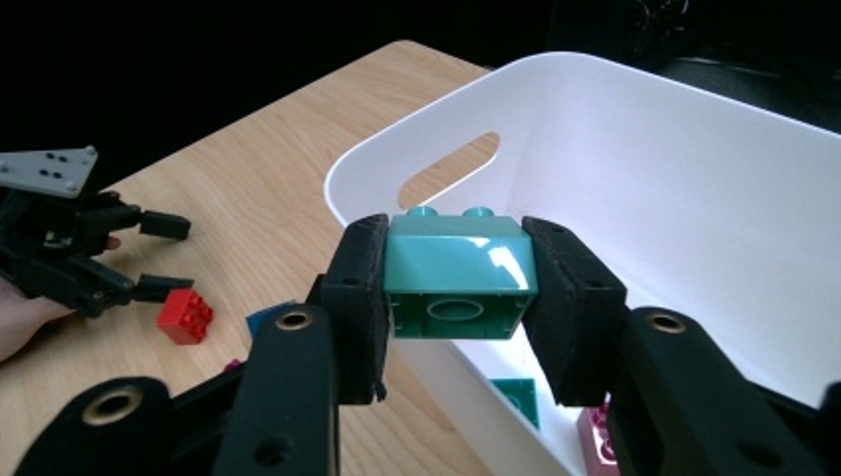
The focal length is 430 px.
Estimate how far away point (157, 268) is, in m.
0.40
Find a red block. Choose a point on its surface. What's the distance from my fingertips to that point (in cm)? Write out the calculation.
Where the fingertips would meet: at (453, 263), depth ≈ 11.2 cm
Red block: at (185, 318), depth ≈ 31.7 cm
Ahead = object depth − fingertip depth = 31.7 − 11.2 = 20.5 cm
Right of the fingertips ≈ -18.2 cm
Down from the fingertips ≈ 5.3 cm
Straight-line distance = √(ahead² + right² + down²) = √(20.5² + (-18.2)² + 5.3²) = 27.9 cm
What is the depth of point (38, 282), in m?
0.30
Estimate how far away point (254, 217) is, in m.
0.42
